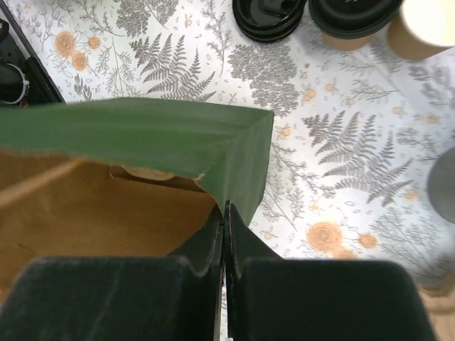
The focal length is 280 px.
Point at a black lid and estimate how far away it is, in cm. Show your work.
Pixel: (266, 20)
Opposite edges: (236, 20), (299, 20)
Apparent span = 299 - 236 = 63 px
Physical span: about 7.7 cm
Depth = focal length * physical span / apparent span = 280 * 7.7 / 63 = 34.2 cm
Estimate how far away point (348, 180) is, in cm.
37.1
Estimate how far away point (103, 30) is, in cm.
43.4
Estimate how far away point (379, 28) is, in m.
0.264
